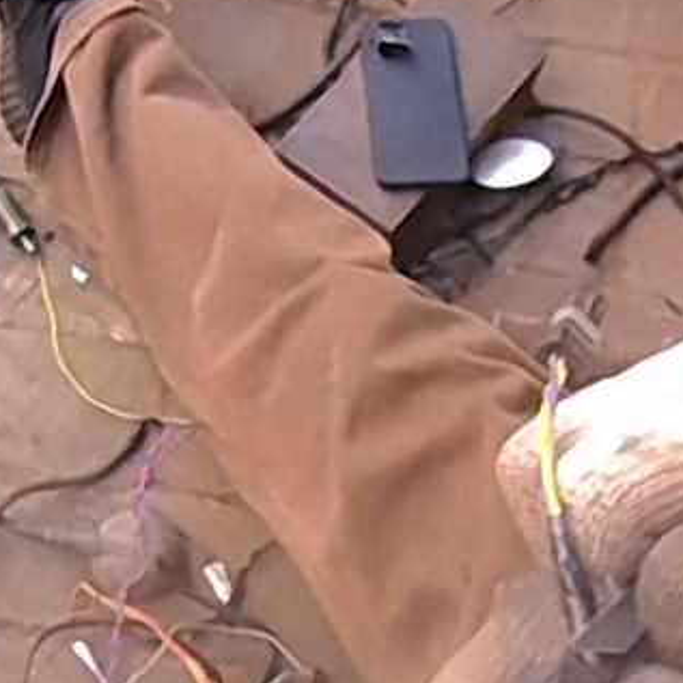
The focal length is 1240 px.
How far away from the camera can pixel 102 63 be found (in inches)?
33.83

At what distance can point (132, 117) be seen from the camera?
86.3 centimetres

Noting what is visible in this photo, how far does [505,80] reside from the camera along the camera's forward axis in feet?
3.47

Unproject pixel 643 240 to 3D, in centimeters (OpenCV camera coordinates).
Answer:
(24.2, -8.2, 106.6)

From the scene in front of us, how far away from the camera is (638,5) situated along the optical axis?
1152 millimetres

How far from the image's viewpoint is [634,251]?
1061 mm

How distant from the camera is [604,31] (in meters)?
1.14

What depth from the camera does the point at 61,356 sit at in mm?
956

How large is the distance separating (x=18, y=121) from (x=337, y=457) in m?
0.47

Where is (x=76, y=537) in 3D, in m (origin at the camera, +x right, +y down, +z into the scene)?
(-0.195, 0.144, 0.895)

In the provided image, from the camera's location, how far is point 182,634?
88.7 cm

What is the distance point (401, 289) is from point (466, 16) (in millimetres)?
452

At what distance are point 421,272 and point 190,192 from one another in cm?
27.7

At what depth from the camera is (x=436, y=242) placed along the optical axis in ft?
3.41

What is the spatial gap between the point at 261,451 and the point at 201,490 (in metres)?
0.23

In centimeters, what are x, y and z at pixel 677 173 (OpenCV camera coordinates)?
(27.5, -13.9, 109.1)
